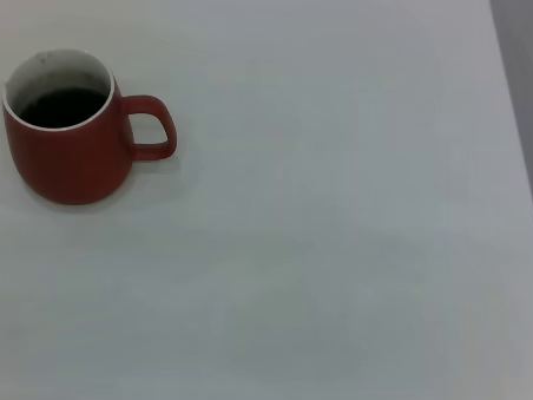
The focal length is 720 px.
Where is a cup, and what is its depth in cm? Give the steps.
Position in the image: (72, 152)
Opposite edges: (36, 53), (120, 184)
Span in pixels = √((120 − 36)² + (184 − 53)²) = 156 px
True span ≈ 11.5 cm
Distance from the camera = focal length × true span / span in pixels = 720 × 11.5 / 156 = 53.1 cm
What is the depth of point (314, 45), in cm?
66.6
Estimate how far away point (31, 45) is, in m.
0.656
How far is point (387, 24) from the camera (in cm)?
68.2
